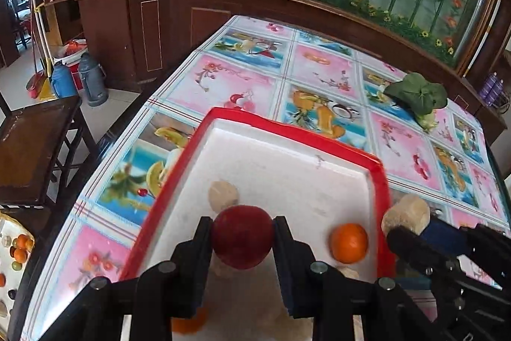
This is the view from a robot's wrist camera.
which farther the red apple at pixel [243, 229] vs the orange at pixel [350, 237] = orange
